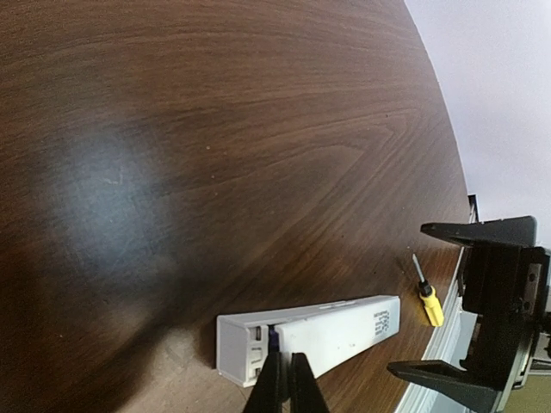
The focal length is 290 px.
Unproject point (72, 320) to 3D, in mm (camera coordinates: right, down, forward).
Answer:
(-77, 39, 83)

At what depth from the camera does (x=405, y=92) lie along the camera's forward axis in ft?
1.134

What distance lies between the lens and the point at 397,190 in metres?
0.280

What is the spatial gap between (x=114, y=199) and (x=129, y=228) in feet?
0.043

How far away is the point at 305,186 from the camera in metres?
0.179

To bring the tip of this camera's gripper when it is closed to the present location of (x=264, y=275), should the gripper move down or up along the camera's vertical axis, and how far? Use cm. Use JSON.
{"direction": "up", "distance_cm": 2.1}

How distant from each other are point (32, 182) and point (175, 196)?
6.1 centimetres

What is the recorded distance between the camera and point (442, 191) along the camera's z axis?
16.35 inches

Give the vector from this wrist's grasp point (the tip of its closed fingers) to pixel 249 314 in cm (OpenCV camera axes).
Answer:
(-1.7, -0.6, 3.7)

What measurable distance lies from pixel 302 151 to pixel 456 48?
60.0cm

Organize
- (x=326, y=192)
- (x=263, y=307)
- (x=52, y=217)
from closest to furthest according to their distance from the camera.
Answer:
(x=52, y=217) → (x=263, y=307) → (x=326, y=192)

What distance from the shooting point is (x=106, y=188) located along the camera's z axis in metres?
0.098

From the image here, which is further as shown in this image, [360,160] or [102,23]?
[360,160]

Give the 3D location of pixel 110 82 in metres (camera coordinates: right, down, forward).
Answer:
(-0.073, -0.057, 0.100)

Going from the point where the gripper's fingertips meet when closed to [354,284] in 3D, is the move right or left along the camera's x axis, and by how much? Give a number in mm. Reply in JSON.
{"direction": "right", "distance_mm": 52}

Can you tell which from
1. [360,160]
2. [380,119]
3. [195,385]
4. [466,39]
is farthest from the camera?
[466,39]

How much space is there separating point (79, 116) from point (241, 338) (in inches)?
4.28

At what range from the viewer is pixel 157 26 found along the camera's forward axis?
4.55 inches

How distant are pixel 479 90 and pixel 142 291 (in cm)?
72.0

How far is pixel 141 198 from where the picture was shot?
0.108 metres

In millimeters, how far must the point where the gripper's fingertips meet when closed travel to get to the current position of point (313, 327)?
26

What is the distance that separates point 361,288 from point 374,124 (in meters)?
0.154

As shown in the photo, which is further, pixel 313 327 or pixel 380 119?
pixel 380 119

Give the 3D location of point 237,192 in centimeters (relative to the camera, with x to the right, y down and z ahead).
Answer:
(-2.3, -1.1, 14.3)

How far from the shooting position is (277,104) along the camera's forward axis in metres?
0.169

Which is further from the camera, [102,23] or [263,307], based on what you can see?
[263,307]

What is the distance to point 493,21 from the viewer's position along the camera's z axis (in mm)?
424
